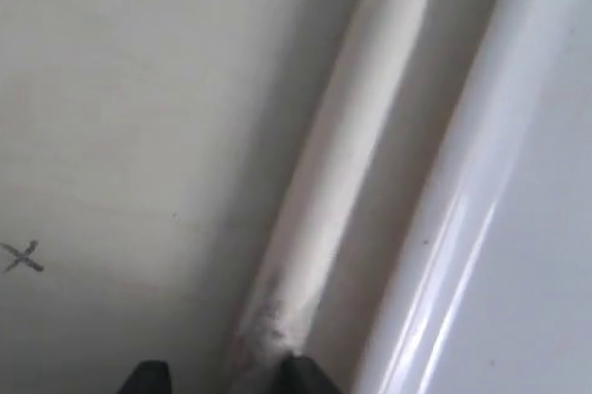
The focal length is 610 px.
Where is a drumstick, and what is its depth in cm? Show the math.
Pixel: (382, 33)
Edge pixels: (267, 248), (330, 270)
Size in pixels = sqrt((330 - 267)^2 + (270 - 248)^2) = 67 px
True size: about 1.4 cm
Depth = focal length * true size / size in pixels = 610 * 1.4 / 67 = 12.7 cm
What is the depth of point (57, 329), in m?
0.136
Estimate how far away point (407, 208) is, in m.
0.139
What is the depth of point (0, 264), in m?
0.134
